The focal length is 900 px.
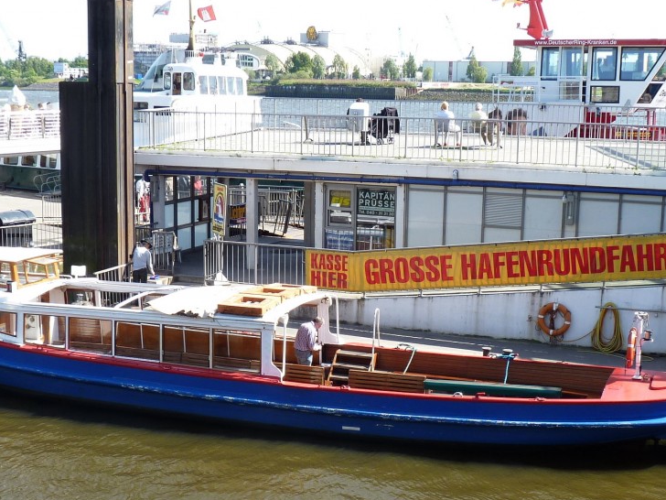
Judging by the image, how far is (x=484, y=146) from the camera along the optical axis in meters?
21.8

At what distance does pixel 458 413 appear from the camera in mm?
13767

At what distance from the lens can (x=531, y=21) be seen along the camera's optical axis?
107 feet

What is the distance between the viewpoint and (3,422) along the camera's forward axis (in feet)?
49.8

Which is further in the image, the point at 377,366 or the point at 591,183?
the point at 591,183

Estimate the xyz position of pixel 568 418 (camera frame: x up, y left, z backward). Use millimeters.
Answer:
(-2517, -3513, -13439)

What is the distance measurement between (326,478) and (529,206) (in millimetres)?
9292

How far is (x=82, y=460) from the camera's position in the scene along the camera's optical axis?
45.1 feet

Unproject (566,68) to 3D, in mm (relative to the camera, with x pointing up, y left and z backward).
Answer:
(5563, -7161, -27684)

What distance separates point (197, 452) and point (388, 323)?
595cm

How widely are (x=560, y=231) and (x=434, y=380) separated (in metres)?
6.88

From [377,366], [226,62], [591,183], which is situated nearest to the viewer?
[377,366]

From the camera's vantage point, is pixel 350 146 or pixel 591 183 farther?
pixel 350 146

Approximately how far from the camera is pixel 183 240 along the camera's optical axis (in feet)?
81.7

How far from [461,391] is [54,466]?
6413 millimetres

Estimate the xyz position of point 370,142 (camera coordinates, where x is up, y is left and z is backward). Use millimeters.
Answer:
(2782, -959, -23352)

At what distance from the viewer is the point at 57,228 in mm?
27306

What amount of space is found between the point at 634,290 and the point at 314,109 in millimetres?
63188

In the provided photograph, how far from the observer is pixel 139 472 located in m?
13.4

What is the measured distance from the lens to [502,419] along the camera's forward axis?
13.6m

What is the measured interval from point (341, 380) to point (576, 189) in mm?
7558

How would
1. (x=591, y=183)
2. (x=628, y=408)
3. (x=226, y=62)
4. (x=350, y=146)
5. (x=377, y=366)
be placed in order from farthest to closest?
(x=226, y=62), (x=350, y=146), (x=591, y=183), (x=377, y=366), (x=628, y=408)

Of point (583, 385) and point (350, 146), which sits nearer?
point (583, 385)
